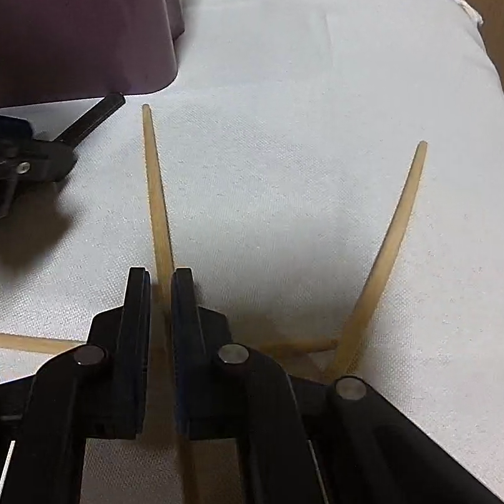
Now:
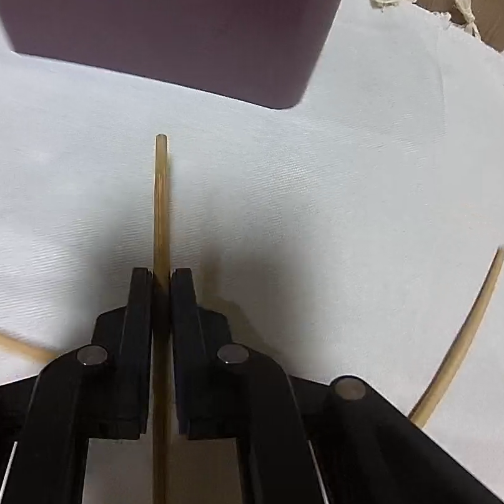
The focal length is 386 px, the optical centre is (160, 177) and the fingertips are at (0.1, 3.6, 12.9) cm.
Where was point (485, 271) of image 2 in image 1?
[407, 170]
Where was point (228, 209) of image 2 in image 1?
[136, 188]
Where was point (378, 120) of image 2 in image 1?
[256, 74]
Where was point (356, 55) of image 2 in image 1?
[235, 26]
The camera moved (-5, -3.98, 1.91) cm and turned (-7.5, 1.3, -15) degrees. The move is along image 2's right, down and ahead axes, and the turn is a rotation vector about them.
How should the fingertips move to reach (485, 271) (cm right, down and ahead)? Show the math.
Same point in image 1: (407, 170)
Lens distortion: too large to triangulate
Depth ≈ 13.7 cm
Right of the camera ≈ 16.3 cm
Down from the camera ≈ 4.7 cm
Offset = (right, down, depth) - fingertips = (16.3, 4.7, 13.7) - (0.1, 3.6, 12.9) = (16.2, 1.1, 0.8) cm
Would closing now pinch that exact spot? no
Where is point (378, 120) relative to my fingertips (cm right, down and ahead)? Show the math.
Same point in image 1: (256, 74)
Lens distortion: too large to triangulate
Depth ≈ 18.4 cm
Right of the camera ≈ 11.9 cm
Down from the camera ≈ -3.1 cm
Offset = (right, down, depth) - fingertips = (11.9, -3.1, 18.4) - (0.1, 3.6, 12.9) = (11.8, -6.7, 5.5) cm
Would closing now pinch that exact spot? no
